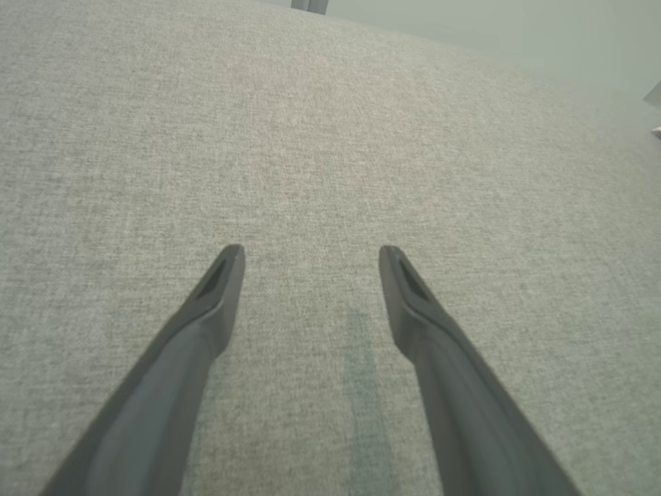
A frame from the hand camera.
From where the picture was taken, pixel (520, 284) is about 6.3 inches away.
The offset in depth of pixel (11, 85) relative to pixel (159, 353) is 2.9 inches.
From where the picture was taken, pixel (270, 357) is about 4.3 inches away.
